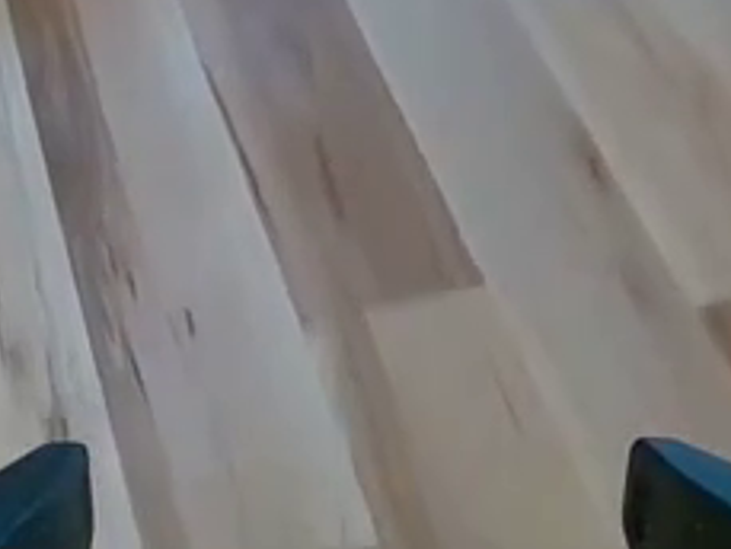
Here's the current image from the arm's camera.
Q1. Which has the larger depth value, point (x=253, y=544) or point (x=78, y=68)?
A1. point (x=78, y=68)

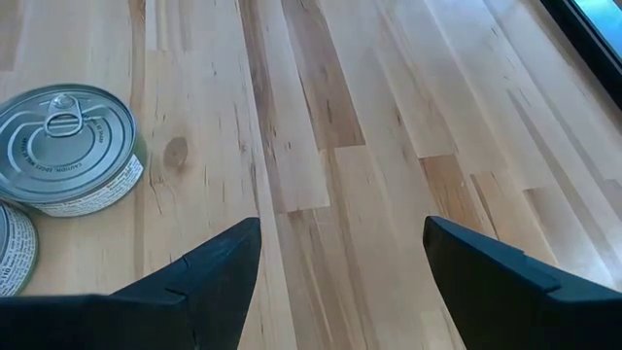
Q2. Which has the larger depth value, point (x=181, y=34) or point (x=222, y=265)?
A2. point (x=181, y=34)

